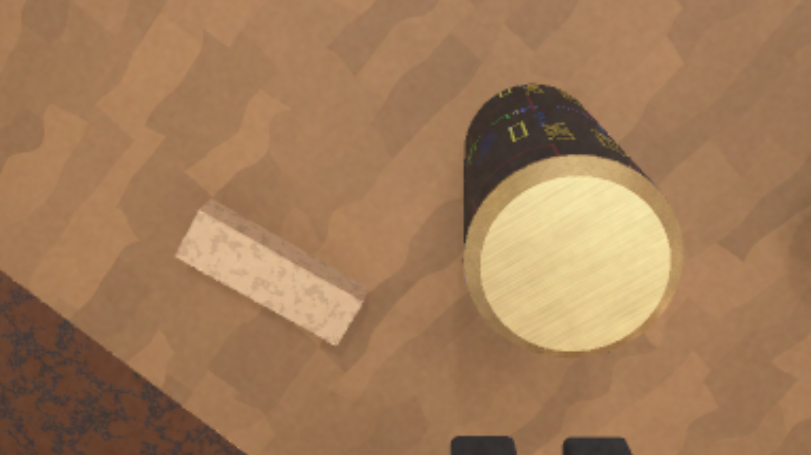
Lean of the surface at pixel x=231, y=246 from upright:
89 degrees
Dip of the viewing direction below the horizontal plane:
71 degrees
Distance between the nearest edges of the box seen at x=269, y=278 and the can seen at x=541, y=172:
66 millimetres
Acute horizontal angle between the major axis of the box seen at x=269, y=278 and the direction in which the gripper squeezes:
30 degrees
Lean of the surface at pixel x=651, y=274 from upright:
90 degrees
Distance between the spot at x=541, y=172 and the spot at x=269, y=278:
168 millimetres
